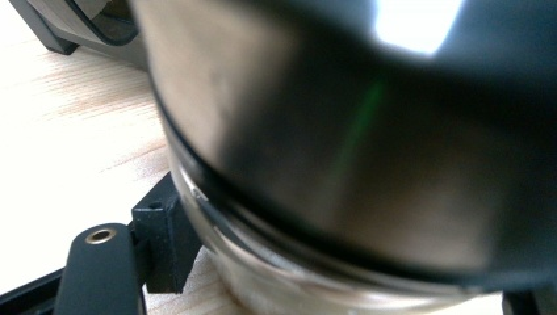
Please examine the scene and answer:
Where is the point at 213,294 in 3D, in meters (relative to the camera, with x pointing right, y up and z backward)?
(-0.020, -0.041, -0.086)

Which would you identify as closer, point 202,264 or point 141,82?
point 202,264

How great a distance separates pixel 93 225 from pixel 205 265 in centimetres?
5.3

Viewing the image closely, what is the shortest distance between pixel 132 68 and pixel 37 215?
8.3 centimetres

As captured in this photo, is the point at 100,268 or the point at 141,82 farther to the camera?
the point at 141,82

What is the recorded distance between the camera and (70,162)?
121 mm

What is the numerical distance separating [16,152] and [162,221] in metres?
0.103

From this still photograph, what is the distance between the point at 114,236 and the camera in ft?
0.203

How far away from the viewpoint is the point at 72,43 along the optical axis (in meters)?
0.150

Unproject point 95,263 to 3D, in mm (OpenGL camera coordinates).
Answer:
(-35, -20, -55)

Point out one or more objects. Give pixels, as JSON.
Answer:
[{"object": "jar", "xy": [340, 163]}]

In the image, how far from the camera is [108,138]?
129 millimetres

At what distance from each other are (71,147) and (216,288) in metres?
0.093

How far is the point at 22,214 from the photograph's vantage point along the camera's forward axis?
0.356 feet

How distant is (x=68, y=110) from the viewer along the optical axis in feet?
0.439

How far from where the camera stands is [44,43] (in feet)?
0.479

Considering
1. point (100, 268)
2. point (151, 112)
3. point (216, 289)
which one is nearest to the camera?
point (100, 268)

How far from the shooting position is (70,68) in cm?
14.6
